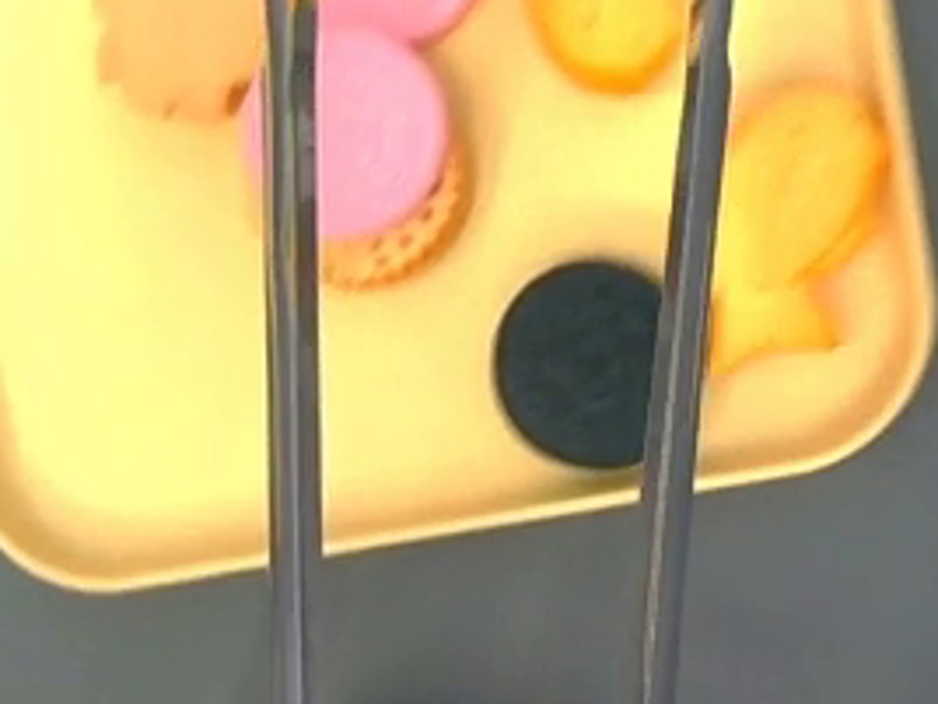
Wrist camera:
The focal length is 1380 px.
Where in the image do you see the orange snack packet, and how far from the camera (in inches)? Not in frame.
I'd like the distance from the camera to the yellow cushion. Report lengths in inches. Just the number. Can't see any yellow cushion.
Where in the image do you see the black cookie, and how far from the camera (in inches)? (586,366), 11.8 in
